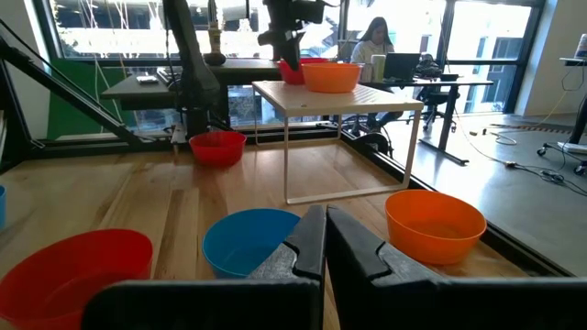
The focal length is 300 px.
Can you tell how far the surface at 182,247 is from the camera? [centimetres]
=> 38.1 cm.
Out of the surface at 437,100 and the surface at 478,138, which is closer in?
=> The surface at 437,100.
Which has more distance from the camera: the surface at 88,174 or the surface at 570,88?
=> The surface at 570,88.
